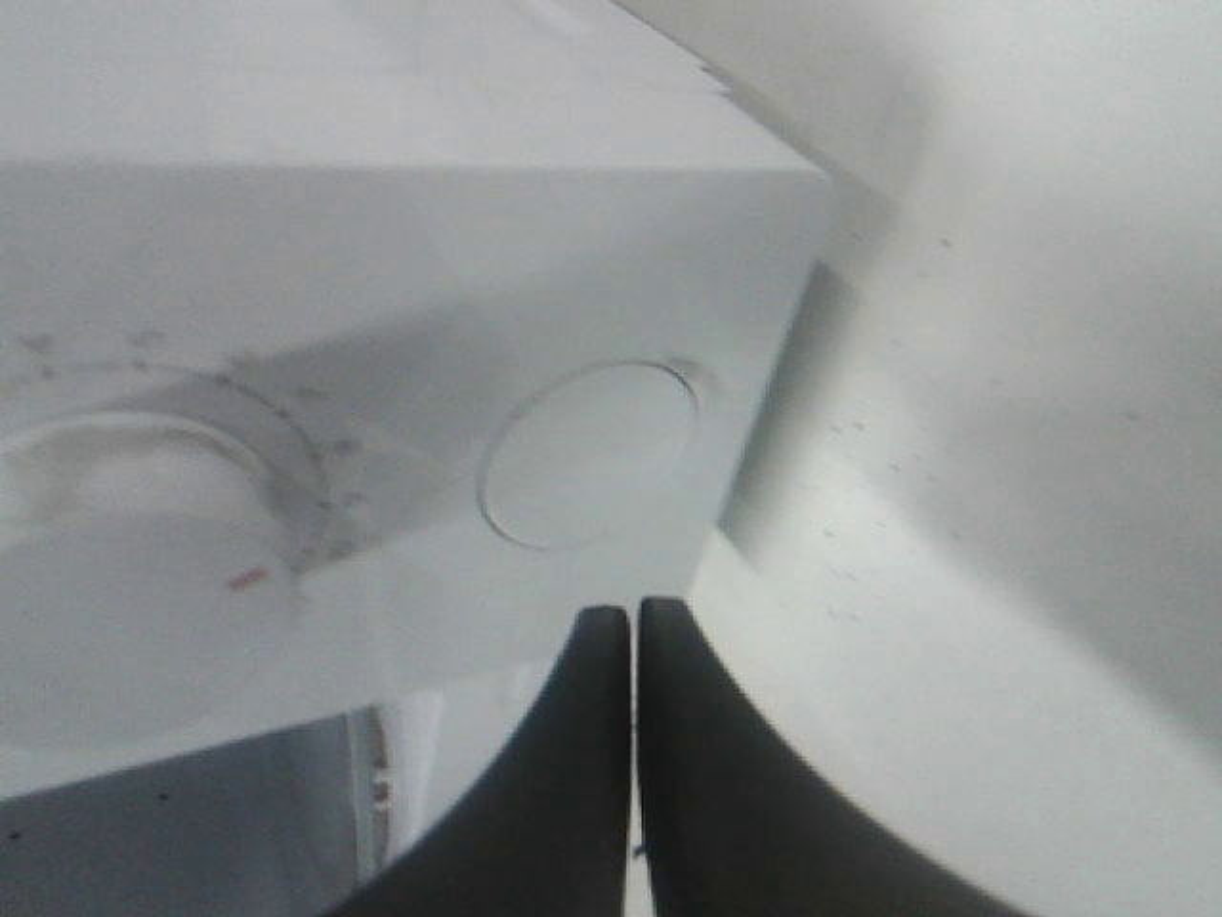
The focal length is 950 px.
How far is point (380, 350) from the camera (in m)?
0.11
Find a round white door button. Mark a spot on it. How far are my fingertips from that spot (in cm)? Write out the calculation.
Where the fingertips would meet: at (612, 672), depth ≈ 12.0 cm
Round white door button: at (589, 453), depth ≈ 13.7 cm
Forward = object depth − fingertip depth = 13.7 − 12.0 = 1.7 cm
Right of the fingertips ≈ -0.3 cm
Down from the fingertips ≈ -2.7 cm
Total distance = √(forward² + right² + down²) = √(1.7² + (-0.3)² + (-2.7)²) = 3.2 cm
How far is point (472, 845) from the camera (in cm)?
6.9
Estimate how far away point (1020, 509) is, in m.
0.13
